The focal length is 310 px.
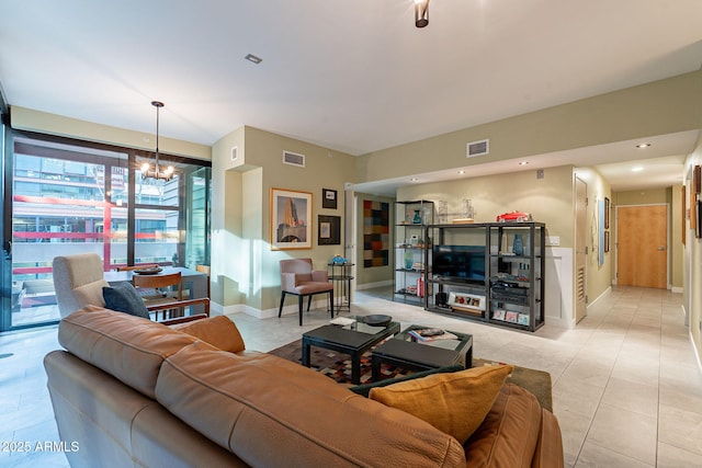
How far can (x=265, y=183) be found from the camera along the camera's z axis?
4598mm

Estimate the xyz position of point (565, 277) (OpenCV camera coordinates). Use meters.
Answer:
(2.95, 0.60, 4.23)

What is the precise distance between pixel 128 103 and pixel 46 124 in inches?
53.2

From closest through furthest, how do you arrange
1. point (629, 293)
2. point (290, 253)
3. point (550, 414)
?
point (550, 414)
point (290, 253)
point (629, 293)

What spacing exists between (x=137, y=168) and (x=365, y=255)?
4.71m

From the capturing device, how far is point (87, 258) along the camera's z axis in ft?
7.70

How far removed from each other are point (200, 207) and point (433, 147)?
4.11 metres

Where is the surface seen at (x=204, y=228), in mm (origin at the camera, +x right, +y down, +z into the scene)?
(-2591, -97, 5445)

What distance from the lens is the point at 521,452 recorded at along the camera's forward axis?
0.83 meters

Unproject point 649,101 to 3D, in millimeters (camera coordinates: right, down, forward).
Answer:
(2952, -1311, 3039)

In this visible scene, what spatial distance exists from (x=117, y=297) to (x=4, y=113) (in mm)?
3636

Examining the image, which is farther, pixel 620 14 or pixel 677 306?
pixel 677 306

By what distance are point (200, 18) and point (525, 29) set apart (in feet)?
7.82

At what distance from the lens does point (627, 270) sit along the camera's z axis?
296 inches

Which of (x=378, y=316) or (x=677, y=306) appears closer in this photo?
(x=378, y=316)

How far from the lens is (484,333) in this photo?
13.1 ft

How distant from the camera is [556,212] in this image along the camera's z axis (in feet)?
14.1

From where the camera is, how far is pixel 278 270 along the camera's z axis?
4.80 m

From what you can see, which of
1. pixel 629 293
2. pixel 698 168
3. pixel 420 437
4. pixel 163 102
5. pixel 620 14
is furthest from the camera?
pixel 629 293

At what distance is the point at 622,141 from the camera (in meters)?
3.21

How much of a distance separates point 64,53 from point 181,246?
3.18 meters

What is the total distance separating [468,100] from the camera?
3494 millimetres
